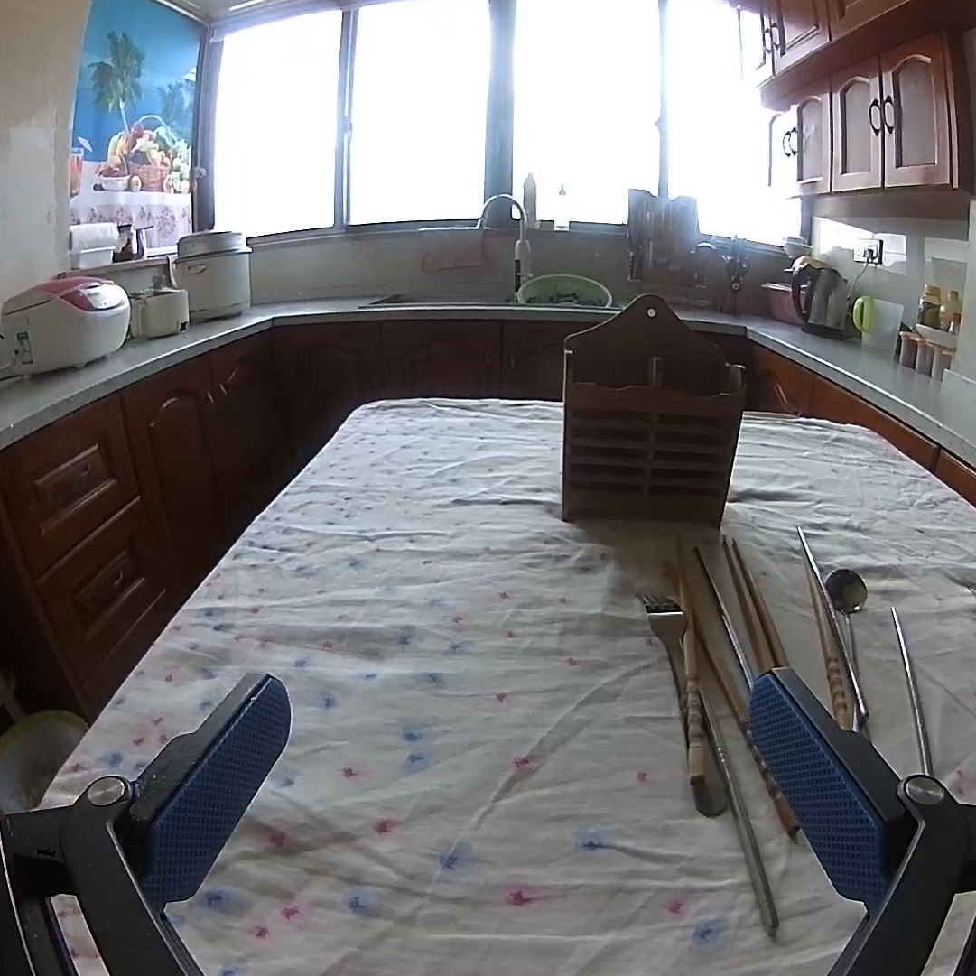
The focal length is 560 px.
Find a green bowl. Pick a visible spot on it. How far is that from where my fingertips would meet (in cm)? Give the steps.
Where the fingertips would meet: pixel (514, 658), depth: about 13.1 cm
Green bowl: pixel (561, 288), depth: about 176.9 cm
Ahead = object depth - fingertip depth = 176.9 - 13.1 = 163.8 cm
Right of the fingertips: about 15.4 cm
Down from the fingertips: about -79.0 cm
Distance = sqrt(ahead^2 + right^2 + down^2) = sqrt(163.8^2 + 15.4^2 + (-79.0)^2) = 182.5 cm
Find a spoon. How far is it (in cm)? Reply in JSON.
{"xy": [845, 591], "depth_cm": 34.9}
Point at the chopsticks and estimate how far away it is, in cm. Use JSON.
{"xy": [691, 673], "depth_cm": 29.3}
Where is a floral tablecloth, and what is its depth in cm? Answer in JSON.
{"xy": [409, 687], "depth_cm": 28.6}
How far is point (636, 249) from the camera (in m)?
1.730
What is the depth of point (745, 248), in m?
1.680
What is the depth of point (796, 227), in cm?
191.2
